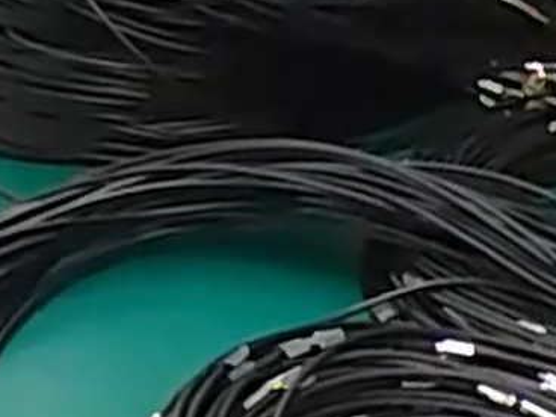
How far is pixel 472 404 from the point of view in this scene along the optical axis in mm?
514

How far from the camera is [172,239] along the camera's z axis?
0.65 meters

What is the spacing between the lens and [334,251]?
0.65 metres

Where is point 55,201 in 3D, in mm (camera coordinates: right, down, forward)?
(-114, -4, 626)

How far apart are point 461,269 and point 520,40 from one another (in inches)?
10.32

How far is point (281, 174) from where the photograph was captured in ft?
2.13

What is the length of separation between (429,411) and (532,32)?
382 millimetres

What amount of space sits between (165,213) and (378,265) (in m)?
0.12

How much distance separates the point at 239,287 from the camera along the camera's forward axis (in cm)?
63.7

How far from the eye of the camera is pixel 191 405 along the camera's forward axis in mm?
475

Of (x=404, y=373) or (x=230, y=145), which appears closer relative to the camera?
(x=404, y=373)

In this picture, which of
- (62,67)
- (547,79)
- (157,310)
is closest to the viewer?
(157,310)

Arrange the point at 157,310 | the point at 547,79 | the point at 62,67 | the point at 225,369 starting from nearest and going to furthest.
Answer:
the point at 225,369
the point at 157,310
the point at 62,67
the point at 547,79

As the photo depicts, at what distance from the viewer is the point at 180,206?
64.9cm

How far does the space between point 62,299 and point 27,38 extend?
18.5 centimetres

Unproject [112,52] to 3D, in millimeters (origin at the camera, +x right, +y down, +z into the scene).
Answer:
(-96, -91, 702)

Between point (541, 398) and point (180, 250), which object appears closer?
point (541, 398)

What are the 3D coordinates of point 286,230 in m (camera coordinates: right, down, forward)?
(0.005, 0.012, 0.656)

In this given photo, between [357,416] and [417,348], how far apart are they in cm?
4.4

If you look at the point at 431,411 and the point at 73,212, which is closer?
the point at 431,411

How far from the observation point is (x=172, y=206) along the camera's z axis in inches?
25.50

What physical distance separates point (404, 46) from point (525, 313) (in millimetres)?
275

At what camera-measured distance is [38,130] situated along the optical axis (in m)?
0.75
